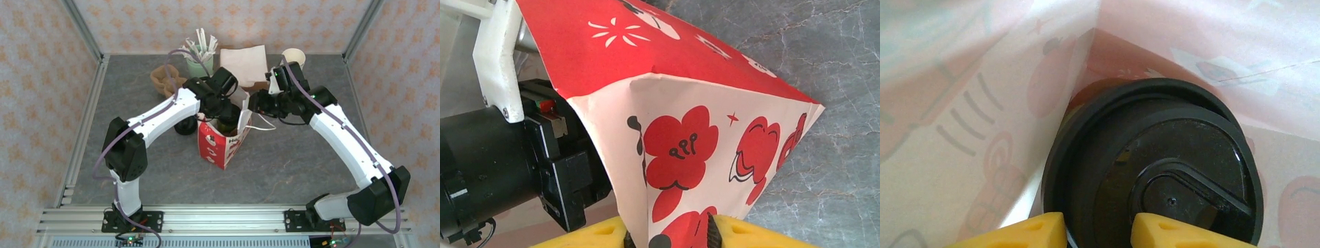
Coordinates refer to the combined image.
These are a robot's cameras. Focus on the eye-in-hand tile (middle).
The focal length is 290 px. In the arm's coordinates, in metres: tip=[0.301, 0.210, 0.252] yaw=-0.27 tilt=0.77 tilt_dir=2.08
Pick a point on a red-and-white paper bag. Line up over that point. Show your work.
Red-and-white paper bag: at (685, 144)
Where the gripper would land: (806, 166)
Offset right in the picture ≈ -0.004 m
Offset up in the picture ≈ 0.027 m
Picture right, in the arm's axes = (cos(yaw), sin(yaw)) = (cos(-0.27), sin(-0.27)) = (0.964, -0.267)
Picture up, in the arm's axes = (-sin(yaw), cos(yaw)) = (0.267, 0.964)
Move = offset right * picture right + offset up * picture up = -0.004 * (0.964, -0.267) + 0.027 * (0.267, 0.964) = (0.003, 0.027) m
Goal = tip + move = (0.301, 0.210) + (0.003, 0.027) = (0.304, 0.237) m
Distance to move = sqrt(0.003^2 + 0.027^2) = 0.027 m
Lined up already (within 0.02 m)? 0.027 >= 0.02, so no
